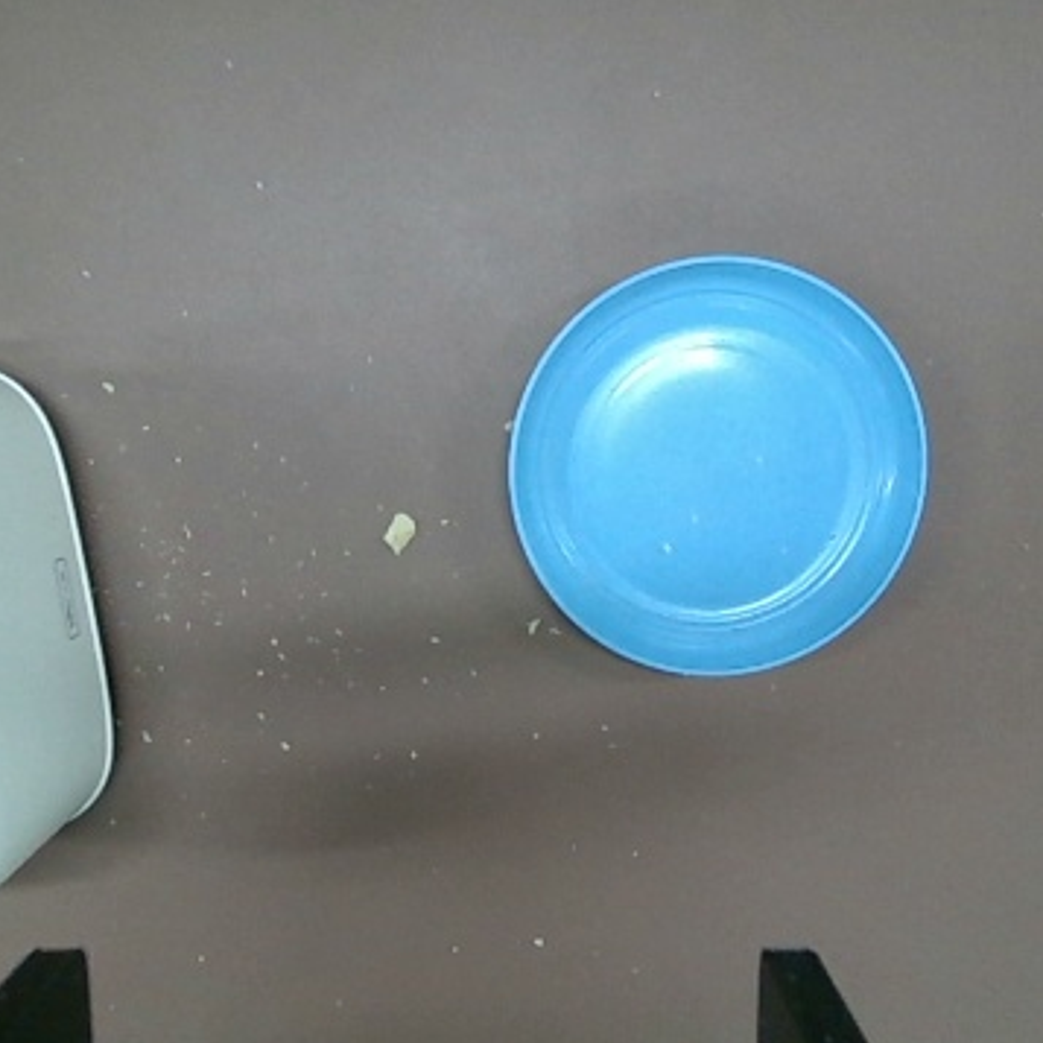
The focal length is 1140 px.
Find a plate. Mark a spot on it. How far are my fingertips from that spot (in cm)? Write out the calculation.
Where the fingertips would meet: pixel (429, 972), depth ≈ 16.4 cm
Plate: pixel (720, 428), depth ≈ 54.5 cm
Forward = object depth − fingertip depth = 54.5 − 16.4 = 38.1 cm
Right of the fingertips ≈ 11.6 cm
Down from the fingertips ≈ -11.8 cm
Distance = √(forward² + right² + down²) = √(38.1² + 11.6² + (-11.8)²) = 41.5 cm
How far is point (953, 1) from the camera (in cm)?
53.1
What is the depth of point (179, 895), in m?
0.583
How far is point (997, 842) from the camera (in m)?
0.585
